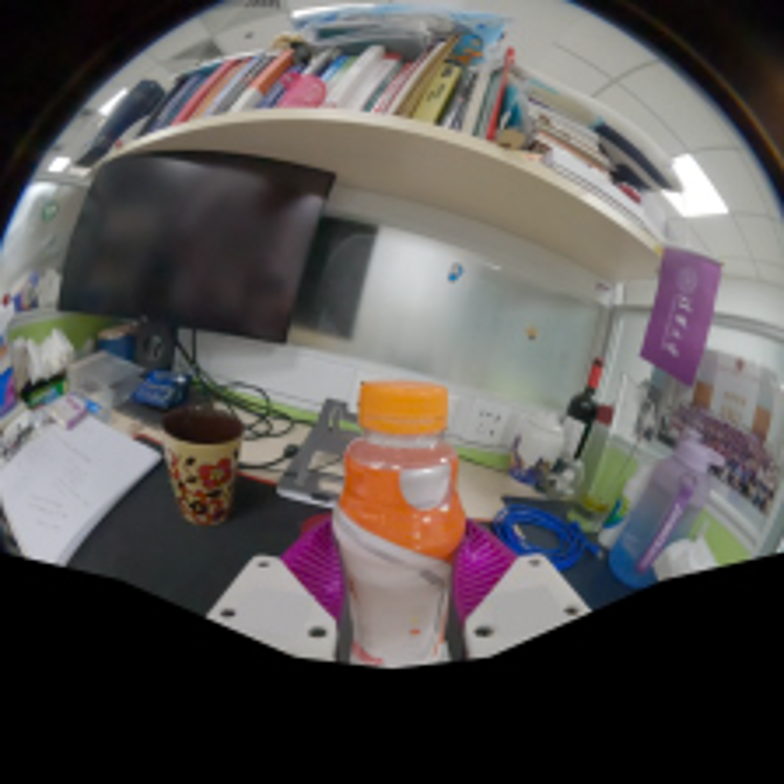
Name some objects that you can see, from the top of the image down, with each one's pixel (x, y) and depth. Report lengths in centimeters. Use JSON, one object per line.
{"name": "dark wine bottle", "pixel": [582, 411], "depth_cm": 53.5}
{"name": "floral paper cup", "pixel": [201, 446], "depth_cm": 21.5}
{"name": "blue cable coil", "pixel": [505, 526], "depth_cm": 37.4}

